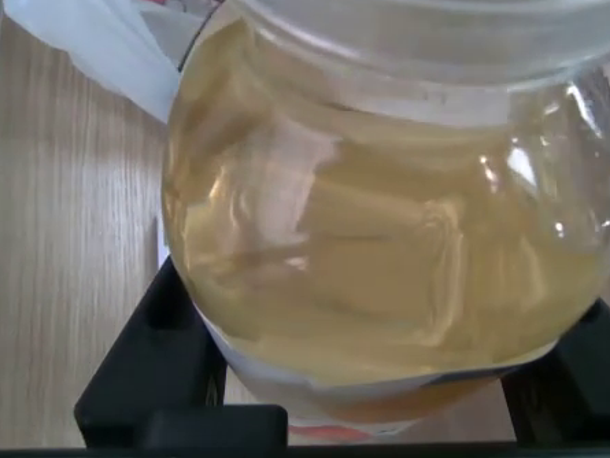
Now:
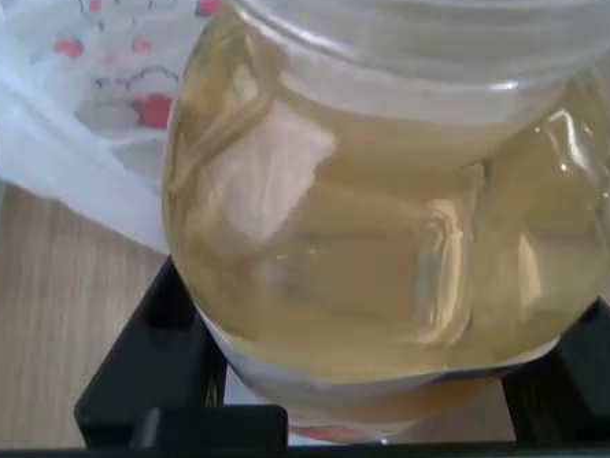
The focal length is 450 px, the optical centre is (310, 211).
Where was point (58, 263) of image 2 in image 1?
[62, 112]
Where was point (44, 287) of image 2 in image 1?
[51, 131]
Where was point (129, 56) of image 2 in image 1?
out of view
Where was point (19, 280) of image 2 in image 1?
[26, 120]
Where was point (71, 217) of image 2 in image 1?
[71, 69]
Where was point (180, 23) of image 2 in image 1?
out of view
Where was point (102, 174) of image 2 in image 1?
[137, 38]
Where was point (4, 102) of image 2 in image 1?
out of view
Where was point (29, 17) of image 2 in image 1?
out of view
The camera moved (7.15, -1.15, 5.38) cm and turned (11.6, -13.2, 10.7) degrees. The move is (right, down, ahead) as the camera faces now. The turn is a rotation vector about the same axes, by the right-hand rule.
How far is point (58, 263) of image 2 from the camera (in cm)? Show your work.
Same point in image 1: (62, 112)
Lens distortion: small
Without the rotation = (62, 112) rotated by (-11.6, 13.2, -10.7) degrees = (182, 243)
Shift in x = 182 - 58 = 124 px
Pixels from centre = 182 - 310 = -128 px
Depth = (focal length × move right - pixels from centre × move ahead) / shift = (450 × 7.15 - (-128) × 5.38) / 124 = (3217.5 - (-688.64)) / 124 = 3906.14 / 124 = 31.5 cm
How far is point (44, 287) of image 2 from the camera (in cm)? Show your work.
Same point in image 1: (51, 131)
Lens distortion: small
Without the rotation = (51, 131) rotated by (-11.6, 13.2, -10.7) degrees = (174, 261)
Shift in x = 174 - 44 = 130 px
Pixels from centre = 174 - 310 = -136 px
Depth = (focal length × move right - pixels from centre × move ahead) / shift = (450 × 7.15 - (-136) × 5.38) / 130 = (3217.5 - (-731.68)) / 130 = 3949.18 / 130 = 30.4 cm
